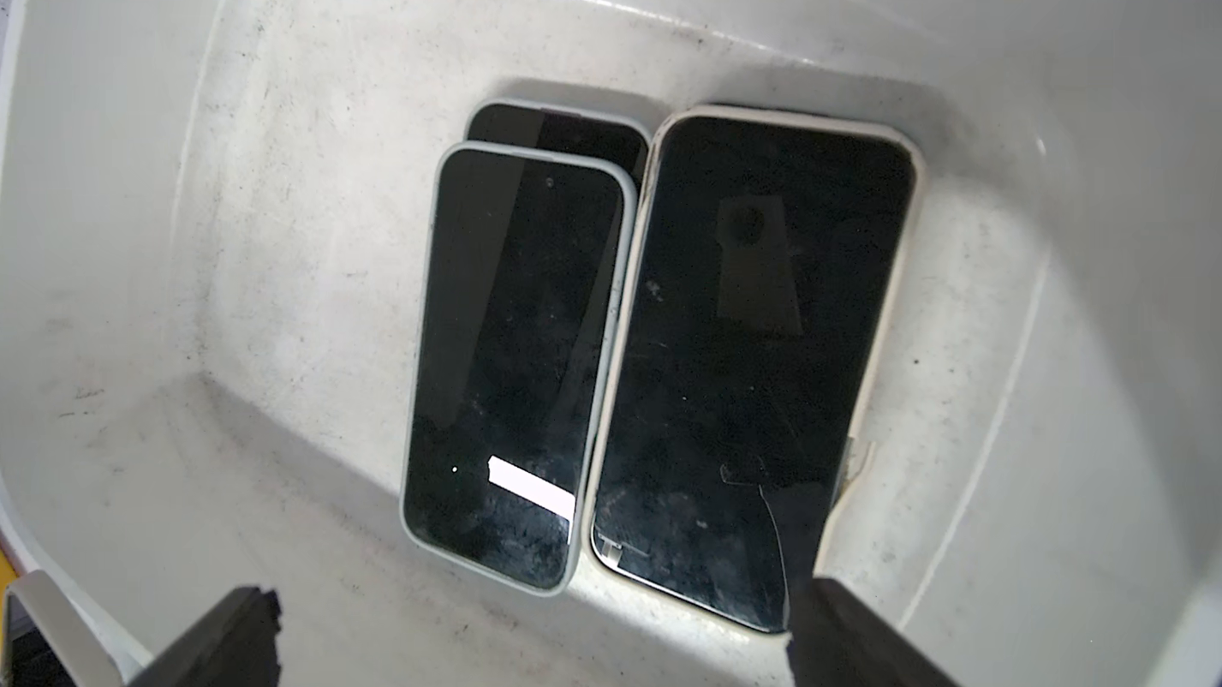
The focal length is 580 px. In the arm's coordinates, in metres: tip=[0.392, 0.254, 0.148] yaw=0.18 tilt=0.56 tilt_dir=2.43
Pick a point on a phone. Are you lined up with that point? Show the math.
Phone: pixel (534, 213)
Where the gripper would land: (650, 434)
Offset right in the picture ~ -0.041 m
Offset up in the picture ~ 0.072 m
Picture right, in the arm's axes = (cos(yaw), sin(yaw)) = (cos(0.18), sin(0.18)) = (0.984, 0.179)
Picture up, in the arm's axes = (-sin(yaw), cos(yaw)) = (-0.179, 0.984)
Move = offset right * picture right + offset up * picture up = -0.041 * (0.984, 0.179) + 0.072 * (-0.179, 0.984) = (-0.053, 0.064) m
New position = tip + move = (0.392, 0.254) + (-0.053, 0.064) = (0.339, 0.318) m
Distance to move = sqrt((-0.053)**2 + 0.064**2) = 0.083 m
Lined up (within 0.02 m)? 0.083 >= 0.02, so no
